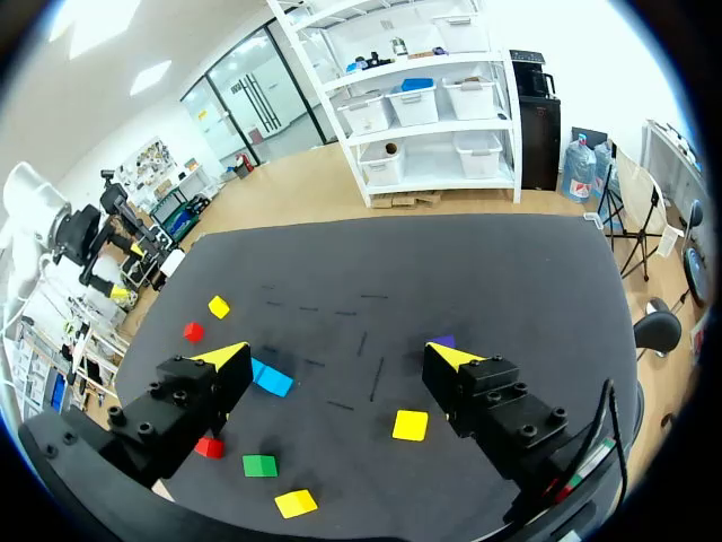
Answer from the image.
Query: What is the distance between the surface at (328, 437) and the yellow cube located at (408, 425), measured point to point? Round it.
Result: 10 cm
Query: checking depth order, the surface at (217, 164) or the yellow cube located at (408, 425) nearer the camera?
Result: The yellow cube located at (408, 425)
Query: Quick one: depth of the surface at (531, 175)? Round it.
Result: 116 cm
Query: Is distance camera to the surface at (328, 437) smaller than 10 cm? True or false?
Result: False
Query: Camera distance of the surface at (468, 446)? Round it.
Result: 17 cm
Query: Please tell me whether the surface at (513, 156) or the surface at (216, 177) is farther from the camera.
Result: The surface at (216, 177)
